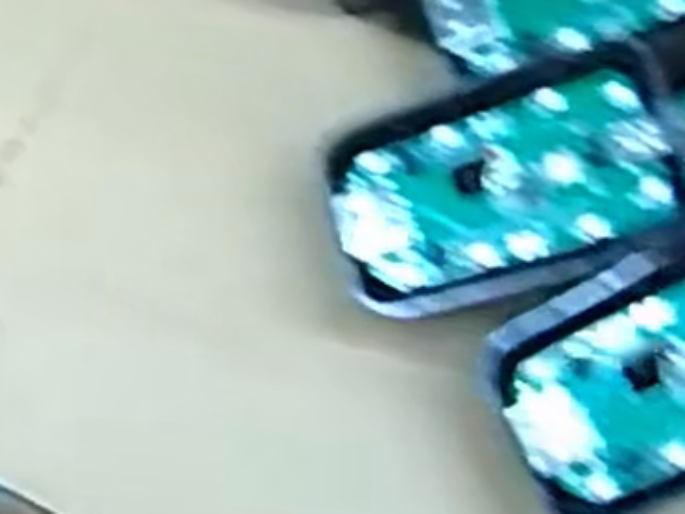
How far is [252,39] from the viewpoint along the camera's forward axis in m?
0.327

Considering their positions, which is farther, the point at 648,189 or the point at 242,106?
the point at 242,106

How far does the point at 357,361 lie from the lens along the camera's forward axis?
303mm

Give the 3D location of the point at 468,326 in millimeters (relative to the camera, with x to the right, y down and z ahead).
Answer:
(27, 15, 306)

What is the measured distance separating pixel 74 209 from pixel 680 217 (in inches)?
5.02

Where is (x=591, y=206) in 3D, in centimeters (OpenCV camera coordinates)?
(5.0, -1.0, 29.0)

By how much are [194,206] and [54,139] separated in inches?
1.40

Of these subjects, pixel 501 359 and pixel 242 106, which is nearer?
pixel 501 359

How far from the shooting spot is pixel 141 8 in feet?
1.076

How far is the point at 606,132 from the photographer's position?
293 millimetres

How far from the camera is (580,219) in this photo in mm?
287

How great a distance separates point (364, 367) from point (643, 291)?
5.9 cm

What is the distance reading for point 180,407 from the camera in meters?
0.297

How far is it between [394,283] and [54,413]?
0.249 ft

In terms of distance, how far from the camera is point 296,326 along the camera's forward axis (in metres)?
0.305

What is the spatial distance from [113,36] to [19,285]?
0.210ft

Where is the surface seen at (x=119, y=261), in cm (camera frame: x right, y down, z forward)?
(-4.9, 0.1, 30.5)

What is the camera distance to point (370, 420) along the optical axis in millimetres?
299

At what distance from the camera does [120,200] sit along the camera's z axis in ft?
1.019

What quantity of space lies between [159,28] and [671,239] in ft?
0.408
